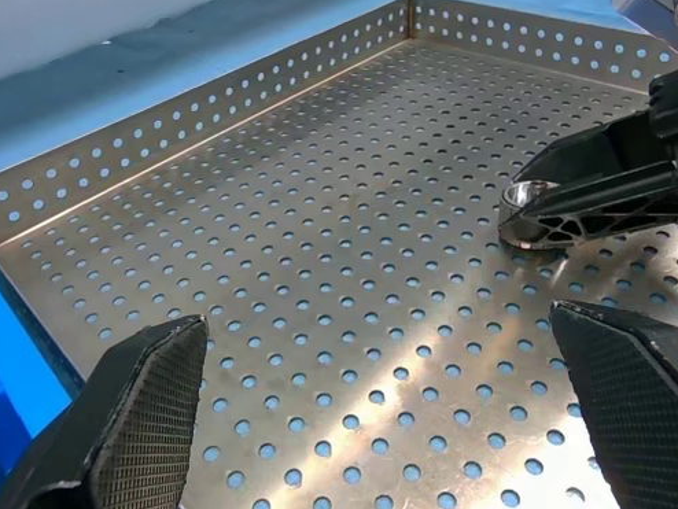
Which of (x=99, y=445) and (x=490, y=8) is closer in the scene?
(x=99, y=445)

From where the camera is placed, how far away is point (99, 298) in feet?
0.916

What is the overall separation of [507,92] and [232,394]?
306 millimetres

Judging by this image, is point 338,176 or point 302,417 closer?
point 302,417

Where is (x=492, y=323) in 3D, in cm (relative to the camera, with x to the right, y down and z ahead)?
(6.8, 3.1, 24.0)

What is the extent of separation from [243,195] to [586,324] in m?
0.270

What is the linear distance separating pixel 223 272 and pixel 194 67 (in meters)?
0.300

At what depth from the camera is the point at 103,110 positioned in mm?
456

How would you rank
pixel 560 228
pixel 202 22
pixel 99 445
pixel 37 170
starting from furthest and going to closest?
pixel 202 22, pixel 37 170, pixel 560 228, pixel 99 445

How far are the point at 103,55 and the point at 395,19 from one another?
0.302m

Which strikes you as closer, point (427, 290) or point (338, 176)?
point (427, 290)

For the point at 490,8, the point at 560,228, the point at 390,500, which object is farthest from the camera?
the point at 490,8

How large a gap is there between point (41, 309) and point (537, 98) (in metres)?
0.352

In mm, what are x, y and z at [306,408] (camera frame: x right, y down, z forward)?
(-13, 62, 215)

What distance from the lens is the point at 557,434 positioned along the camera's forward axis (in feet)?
0.649

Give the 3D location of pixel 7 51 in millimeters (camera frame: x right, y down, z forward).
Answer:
(-330, -203, 522)

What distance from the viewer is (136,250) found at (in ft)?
1.007

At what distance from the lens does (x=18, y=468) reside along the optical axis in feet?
0.201

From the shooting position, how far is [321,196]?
12.90 inches

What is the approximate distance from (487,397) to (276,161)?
8.66 inches

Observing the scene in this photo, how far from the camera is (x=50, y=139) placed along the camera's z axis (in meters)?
0.426

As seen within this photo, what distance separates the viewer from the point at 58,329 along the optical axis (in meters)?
0.265

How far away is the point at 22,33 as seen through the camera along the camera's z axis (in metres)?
0.526
